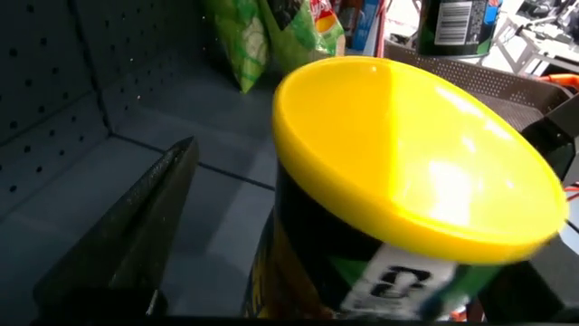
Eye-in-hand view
Is the point at column 204, row 206 at a shallower depth than the point at column 550, row 302? Yes or no?
no
Compute the depth of the point at column 93, row 206 in camera coordinates. Roughly is fine. Don't use digits.
ten inches
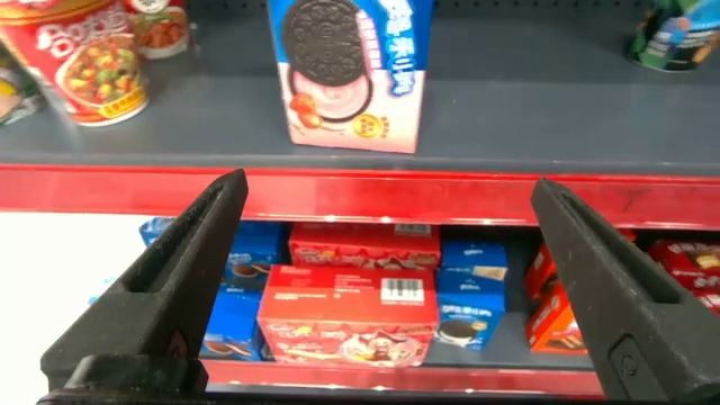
Is the blue cookie box at column 351, row 71 at a shallower depth than the point at column 392, row 212? Yes or no?
yes
Compute the depth of the point at column 376, row 138 in camera coordinates. Roughly is fine. Don't use digits.
eleven inches
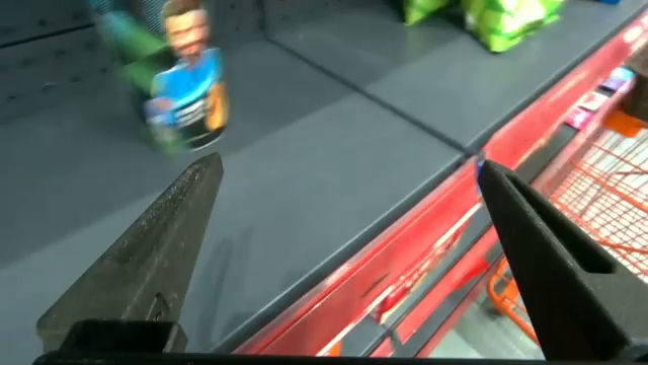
Is the point at column 338, row 265 at a shallower depth than the shelved can at column 182, row 86? Yes or no?
yes
Compute the depth of the point at column 399, row 60 in camera coordinates. Roughly is fine. Don't use digits.
fifteen inches
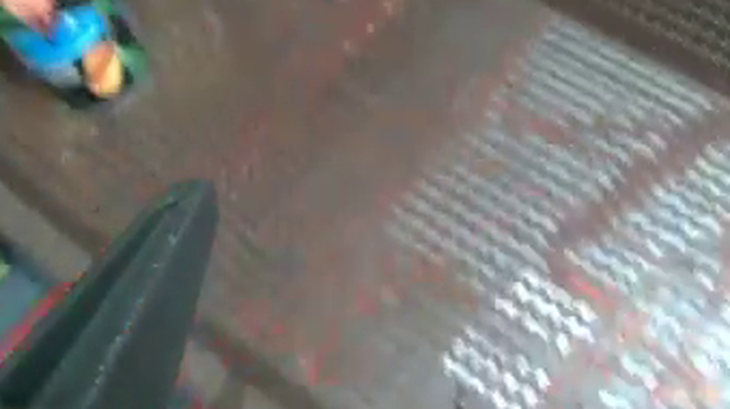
Is the point at column 384, row 304 at a shallower depth than the point at column 76, row 354? Yes or no?
no
Compute the depth of the point at column 298, row 283 in camera coordinates. Roughly is fine. Don't use digits.
fifteen inches
